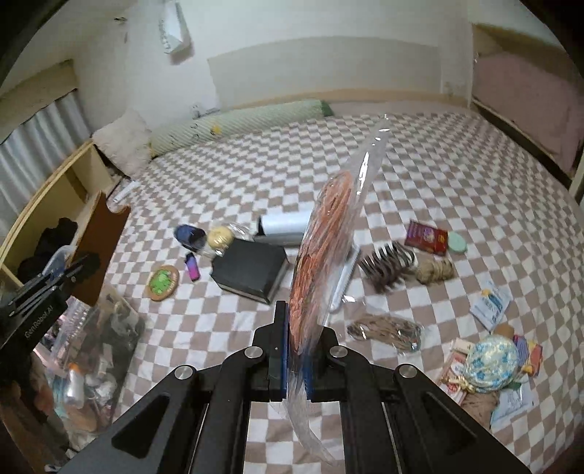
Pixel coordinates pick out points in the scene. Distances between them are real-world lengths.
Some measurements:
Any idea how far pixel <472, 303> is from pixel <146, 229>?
859 millimetres
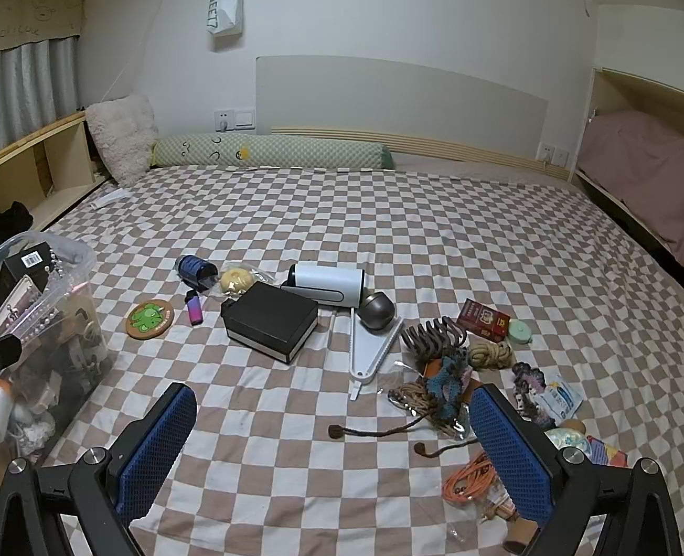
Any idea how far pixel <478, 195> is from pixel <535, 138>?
528 millimetres
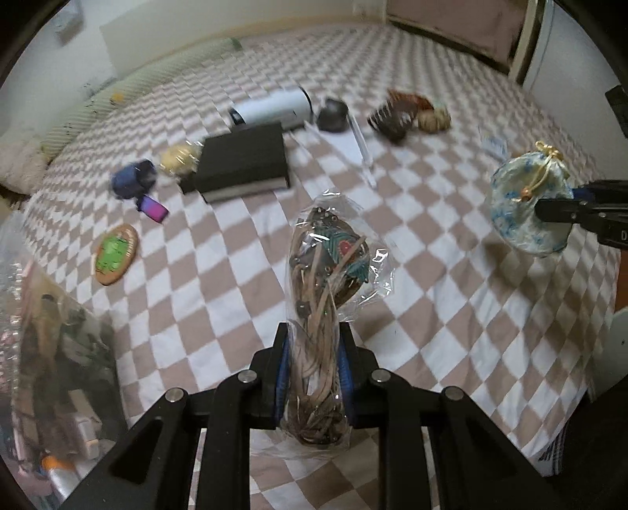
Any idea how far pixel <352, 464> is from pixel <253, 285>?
194 millimetres
